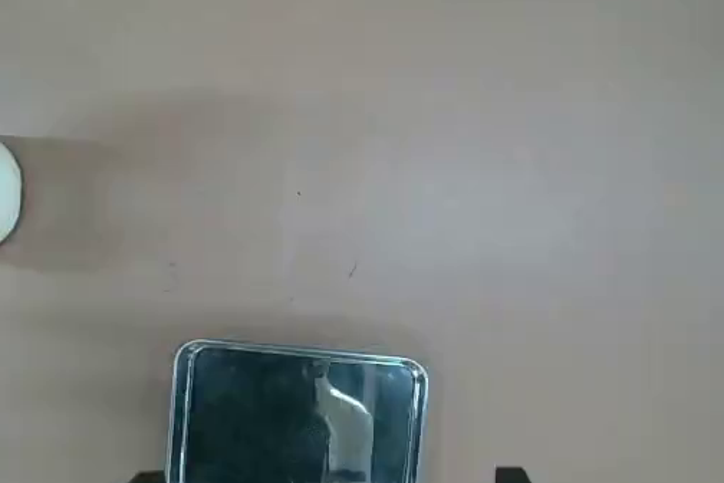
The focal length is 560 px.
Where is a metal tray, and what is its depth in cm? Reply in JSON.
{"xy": [296, 440], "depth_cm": 58.6}
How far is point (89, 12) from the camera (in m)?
0.58
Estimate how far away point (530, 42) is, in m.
0.58
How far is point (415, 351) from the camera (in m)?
0.59
